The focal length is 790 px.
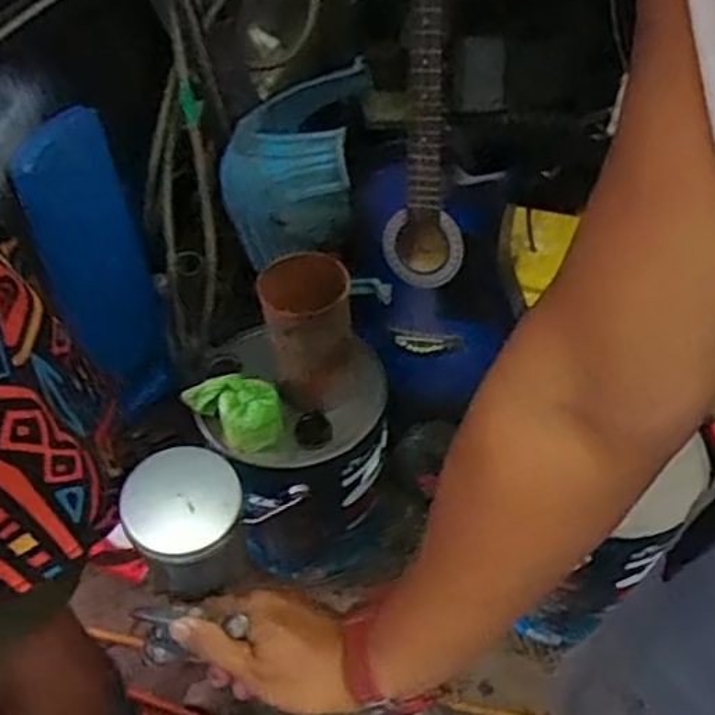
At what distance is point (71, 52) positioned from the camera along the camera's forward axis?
50.48 inches

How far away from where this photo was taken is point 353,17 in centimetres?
147.0

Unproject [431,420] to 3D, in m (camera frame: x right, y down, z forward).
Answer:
(0.131, 0.112, 1.397)

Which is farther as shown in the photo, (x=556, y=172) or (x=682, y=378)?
(x=556, y=172)

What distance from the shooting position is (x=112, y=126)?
147.3 centimetres

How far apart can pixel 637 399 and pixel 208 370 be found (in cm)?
89.9

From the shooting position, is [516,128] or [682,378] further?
[516,128]

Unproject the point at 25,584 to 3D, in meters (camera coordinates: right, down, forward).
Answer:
(-0.212, 0.145, 0.501)

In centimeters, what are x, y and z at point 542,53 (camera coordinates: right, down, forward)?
(30.3, -49.4, 130.9)

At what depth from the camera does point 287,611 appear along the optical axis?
0.52 metres

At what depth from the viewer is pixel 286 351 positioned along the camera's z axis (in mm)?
1080

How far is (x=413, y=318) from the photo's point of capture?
1312 mm

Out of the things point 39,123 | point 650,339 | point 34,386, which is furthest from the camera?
point 39,123

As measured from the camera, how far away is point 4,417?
44.7 cm

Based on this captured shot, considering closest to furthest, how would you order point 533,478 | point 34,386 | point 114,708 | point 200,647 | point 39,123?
point 533,478 → point 34,386 → point 200,647 → point 114,708 → point 39,123

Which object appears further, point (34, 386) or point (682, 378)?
point (34, 386)

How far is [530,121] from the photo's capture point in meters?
1.26

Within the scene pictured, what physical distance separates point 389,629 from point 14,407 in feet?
0.81

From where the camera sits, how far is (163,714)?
114.7cm

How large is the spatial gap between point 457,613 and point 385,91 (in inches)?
41.84

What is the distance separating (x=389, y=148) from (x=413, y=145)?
1.95 inches

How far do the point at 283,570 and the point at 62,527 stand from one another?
88.4 cm

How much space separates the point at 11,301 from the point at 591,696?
2.175 ft
